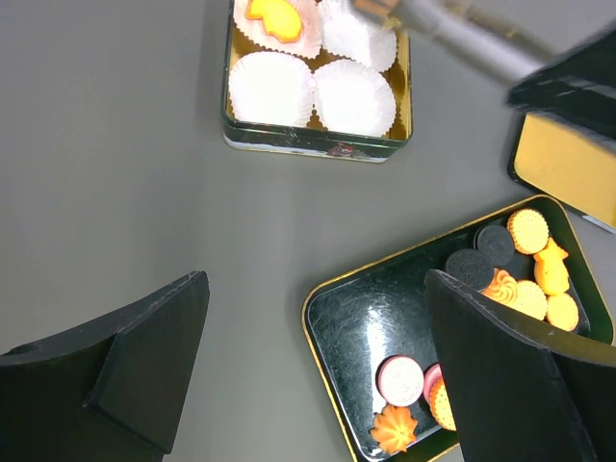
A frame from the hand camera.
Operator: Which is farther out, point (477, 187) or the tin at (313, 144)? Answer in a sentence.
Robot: The more distant is point (477, 187).
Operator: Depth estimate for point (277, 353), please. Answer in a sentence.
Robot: That's 335 mm.
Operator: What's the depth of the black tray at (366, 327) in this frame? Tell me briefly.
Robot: Looks like 354 mm.
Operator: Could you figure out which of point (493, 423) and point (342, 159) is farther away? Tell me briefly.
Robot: Probably point (342, 159).
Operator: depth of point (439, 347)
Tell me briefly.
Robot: About 131 mm from the camera.
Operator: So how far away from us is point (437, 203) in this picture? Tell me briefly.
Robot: Roughly 397 mm from the viewpoint.
